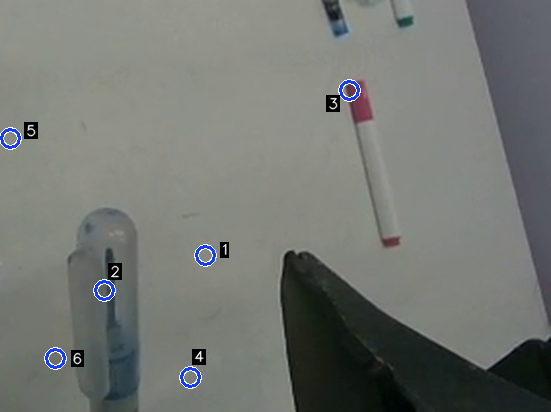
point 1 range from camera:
0.437m.
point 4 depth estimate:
0.418m.
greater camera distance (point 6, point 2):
Point 6.
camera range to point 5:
0.355m.
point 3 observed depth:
0.559m.
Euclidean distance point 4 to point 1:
0.068m.
